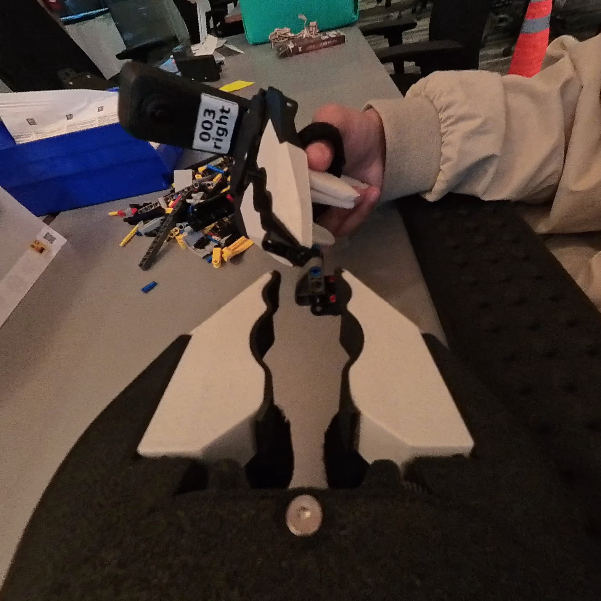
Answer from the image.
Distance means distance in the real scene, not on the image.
(1) How much distance lies between pixel (399,84) and pixel (514,111), point to point? Tell me briefly.
Solution: 0.886 m
(2) Which sits closer to the camera, pixel (106,45) or pixel (113,422), in this frame? Tell me briefly.
Solution: Pixel (113,422) is nearer.
(3) camera to pixel (554,56) distance pls
Tell me briefly.
Solution: Approximately 0.295 m.
(4) In this picture, how far from the camera is pixel (111,235)? Tell me briefly.
Solution: Its depth is about 0.424 m.
(5) How far away from the viewer does pixel (81,34) sit? Tell me briefly.
Solution: The depth is 3.761 m.
(6) Let me know the depth of pixel (399,84). Tell me briefly.
Solution: Roughly 0.976 m from the viewpoint.
(7) How much distance separates the camera from pixel (514,111)? Tell me briefly.
Solution: Depth: 0.269 m.
